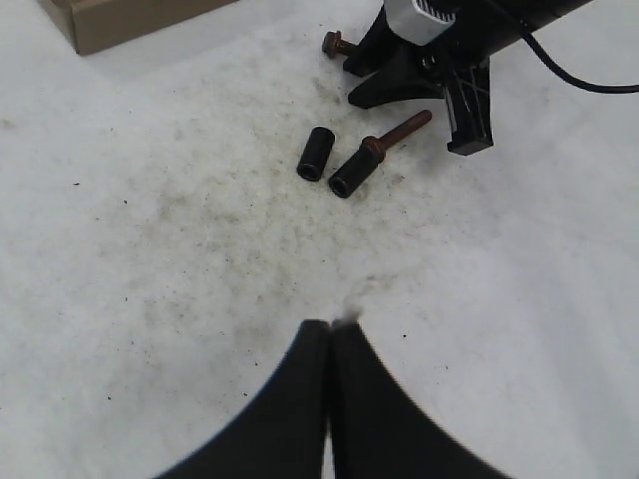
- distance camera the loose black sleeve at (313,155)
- 31.9 centimetres
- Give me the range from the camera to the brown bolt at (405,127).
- 36.1 centimetres
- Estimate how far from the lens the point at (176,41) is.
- 34.3 centimetres
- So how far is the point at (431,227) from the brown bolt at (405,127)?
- 7.7 centimetres
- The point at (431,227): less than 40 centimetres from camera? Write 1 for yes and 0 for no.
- 1
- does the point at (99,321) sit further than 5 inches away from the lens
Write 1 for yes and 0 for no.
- 1
